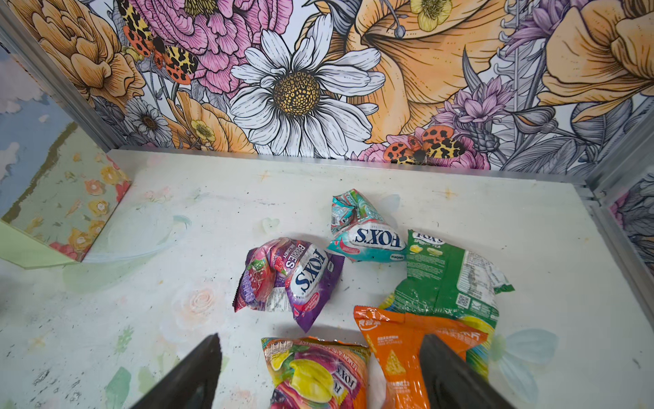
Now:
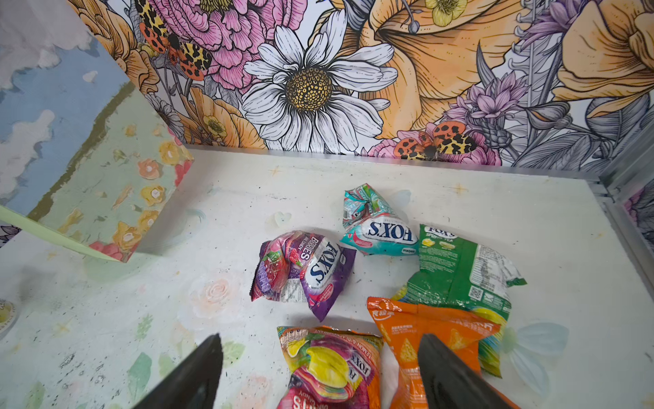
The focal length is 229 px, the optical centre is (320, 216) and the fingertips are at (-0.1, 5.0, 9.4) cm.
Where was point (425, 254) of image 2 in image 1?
[413, 261]
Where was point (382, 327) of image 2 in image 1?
[368, 338]
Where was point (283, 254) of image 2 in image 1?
[268, 262]
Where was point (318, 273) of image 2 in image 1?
[304, 282]
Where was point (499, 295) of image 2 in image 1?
[486, 302]
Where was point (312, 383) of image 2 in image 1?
[295, 398]
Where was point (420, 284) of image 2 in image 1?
[407, 292]
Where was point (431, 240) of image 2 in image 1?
[419, 246]
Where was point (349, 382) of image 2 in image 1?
[334, 396]
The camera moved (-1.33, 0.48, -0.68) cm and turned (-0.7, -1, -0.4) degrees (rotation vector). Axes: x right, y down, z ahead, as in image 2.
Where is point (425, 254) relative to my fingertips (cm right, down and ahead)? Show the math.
In image 1: (413, 261)
Lens distortion: small
Without the rotation = (413, 261) rotated by (0.7, 1, 0.4) degrees = (417, 259)
Parallax in x = 417 - 425 = -8 px, too small to triangulate
Estimated depth: about 29.5 cm
Right of the camera: about 13.6 cm
Down from the camera: about 4.5 cm
Offset = (right, down, depth) - fingertips = (13.6, 4.5, 29.5) - (-0.1, 5.0, 9.4) = (13.7, -0.5, 20.1) cm
Is that point where the fingertips would close? no
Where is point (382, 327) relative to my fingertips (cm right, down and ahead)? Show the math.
In image 1: (368, 338)
Lens distortion: small
Without the rotation = (368, 338) rotated by (0.7, 1, 0.4) degrees = (371, 335)
Parallax in x = 371 - 382 = -11 px
Pixels from centre = 371 - 320 = 51 px
Depth = (focal length * move right - pixels from centre * move ahead) / parallax = (229 * (-1.33) - 51 * (-0.68)) / (-11) = (-304.57 - (-34.68)) / (-11) = -269.89 / (-11) = 24.5 cm
Right of the camera: about 6.6 cm
Down from the camera: about 11.1 cm
Offset = (right, down, depth) - fingertips = (6.6, 11.1, 24.5) - (-0.1, 5.0, 9.4) = (6.7, 6.1, 15.1) cm
Is that point where the fingertips would close? no
